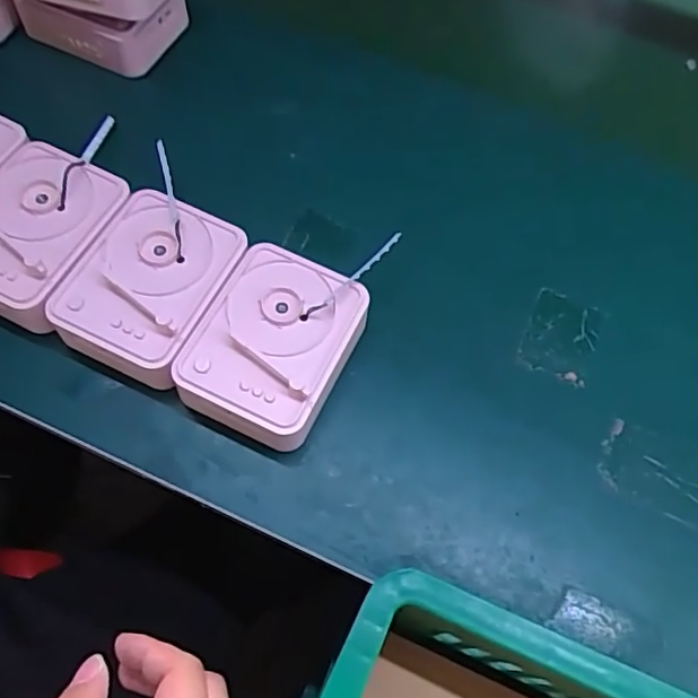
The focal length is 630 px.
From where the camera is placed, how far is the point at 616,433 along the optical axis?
1.500 feet

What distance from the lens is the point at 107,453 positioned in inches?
16.84

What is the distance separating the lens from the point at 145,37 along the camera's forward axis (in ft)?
1.779

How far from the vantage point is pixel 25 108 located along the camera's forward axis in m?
0.600

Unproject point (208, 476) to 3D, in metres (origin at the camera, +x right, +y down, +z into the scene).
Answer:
(-0.094, 0.085, 0.426)

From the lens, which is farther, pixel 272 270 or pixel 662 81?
pixel 662 81

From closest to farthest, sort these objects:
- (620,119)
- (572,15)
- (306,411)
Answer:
1. (306,411)
2. (572,15)
3. (620,119)

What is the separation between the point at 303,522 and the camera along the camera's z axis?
41.5 cm

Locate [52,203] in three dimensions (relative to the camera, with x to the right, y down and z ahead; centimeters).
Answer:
(-21.5, -10.5, 46.0)

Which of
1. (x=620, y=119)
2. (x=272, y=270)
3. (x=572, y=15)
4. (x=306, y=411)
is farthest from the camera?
(x=620, y=119)

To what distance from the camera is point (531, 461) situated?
455 mm

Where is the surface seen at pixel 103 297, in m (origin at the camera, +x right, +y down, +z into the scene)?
(-0.167, -0.035, 0.431)

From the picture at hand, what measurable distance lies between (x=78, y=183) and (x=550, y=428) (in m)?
0.388

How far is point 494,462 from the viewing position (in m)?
0.457

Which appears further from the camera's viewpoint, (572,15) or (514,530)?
(572,15)

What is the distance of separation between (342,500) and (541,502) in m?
0.139

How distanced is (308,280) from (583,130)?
0.498 meters

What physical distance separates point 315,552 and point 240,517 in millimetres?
55

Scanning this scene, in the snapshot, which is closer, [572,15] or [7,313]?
[7,313]

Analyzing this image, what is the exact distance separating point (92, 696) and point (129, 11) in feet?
1.569

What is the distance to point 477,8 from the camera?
674 mm

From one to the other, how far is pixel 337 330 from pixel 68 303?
0.595 feet

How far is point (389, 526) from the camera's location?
425 mm
